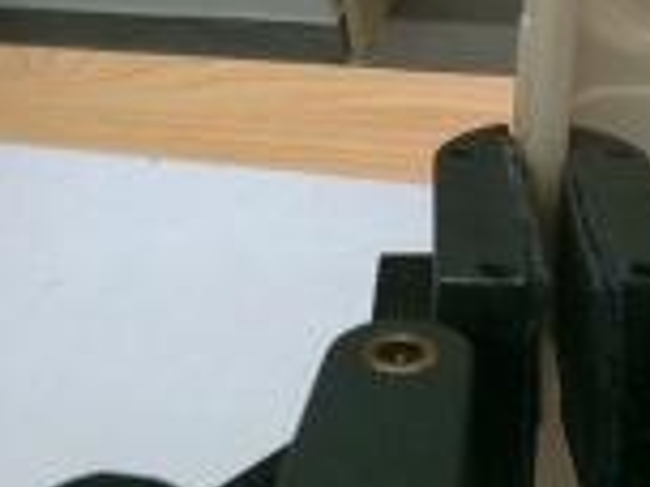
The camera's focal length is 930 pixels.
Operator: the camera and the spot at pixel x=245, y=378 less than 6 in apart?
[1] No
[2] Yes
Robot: 1
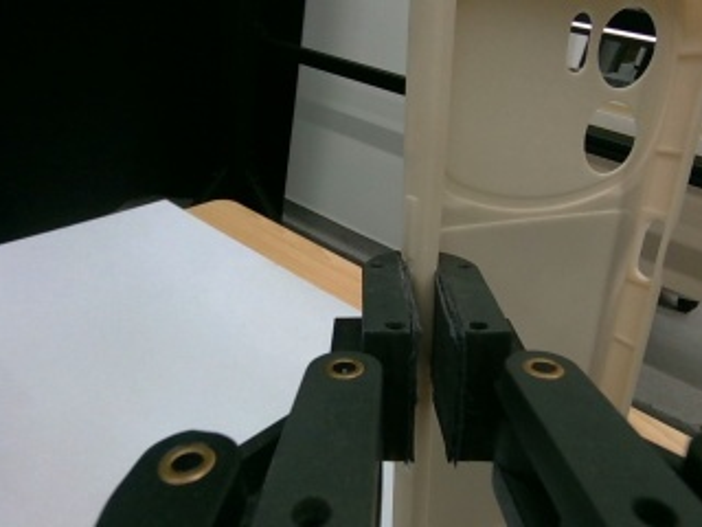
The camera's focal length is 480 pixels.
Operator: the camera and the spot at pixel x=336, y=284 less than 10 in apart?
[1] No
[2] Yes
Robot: 1
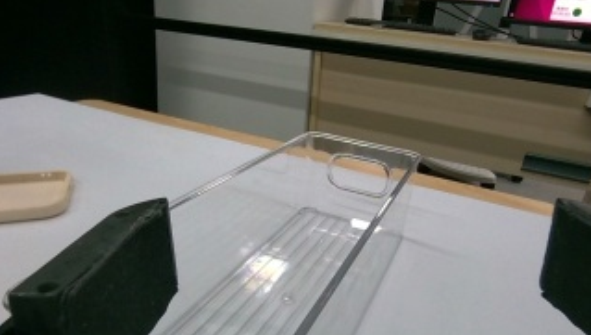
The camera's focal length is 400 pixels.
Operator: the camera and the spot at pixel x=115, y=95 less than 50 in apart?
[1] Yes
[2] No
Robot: 2
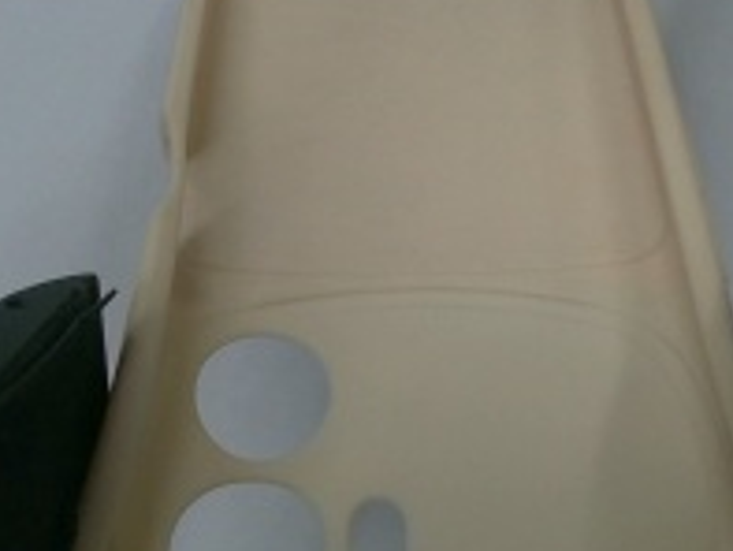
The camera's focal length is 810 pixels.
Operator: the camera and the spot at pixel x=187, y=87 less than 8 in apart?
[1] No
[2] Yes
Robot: 2
